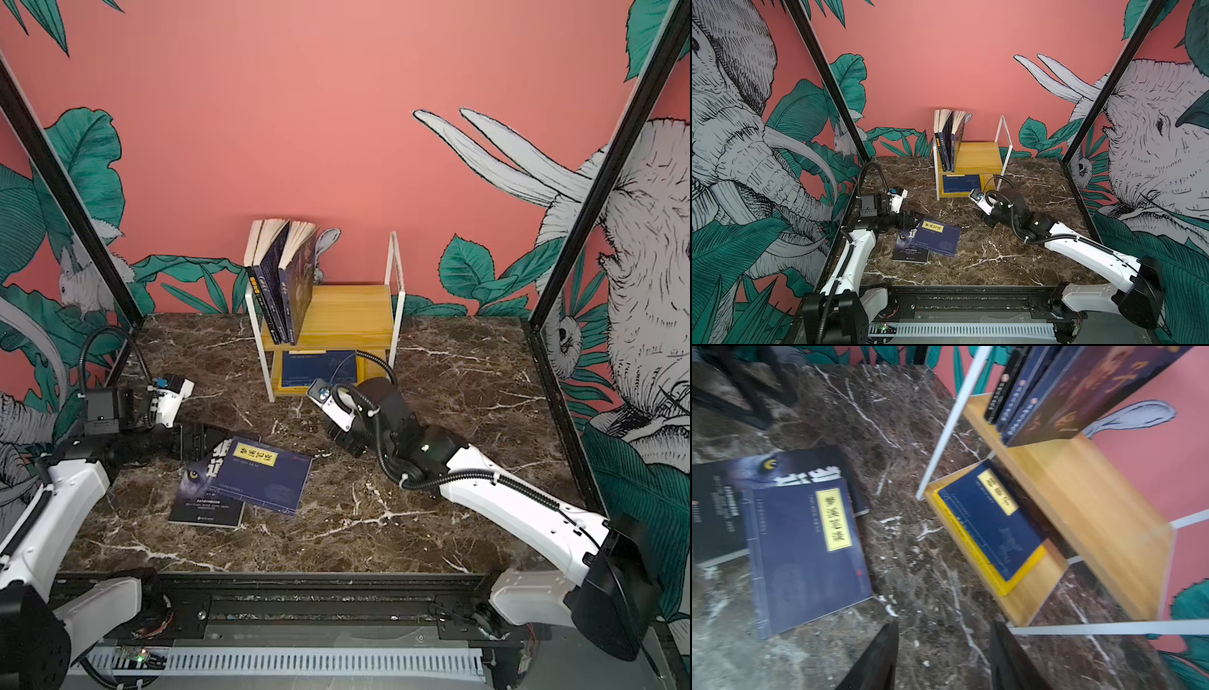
How much more forward travel do the fingers need to be level with the black wolf-eyed book at (713, 509)? (Unit: cm) Answer: 18.3 cm ahead.
What's the spacing between the jaw tips and the yellow book at (983, 564)? (Unit: cm) Answer: 24.8 cm in a straight line.
sideways offset the black wolf-eyed book at (713, 509) vs gripper
(Unit: cm) Answer: Maybe 30.3 cm left.
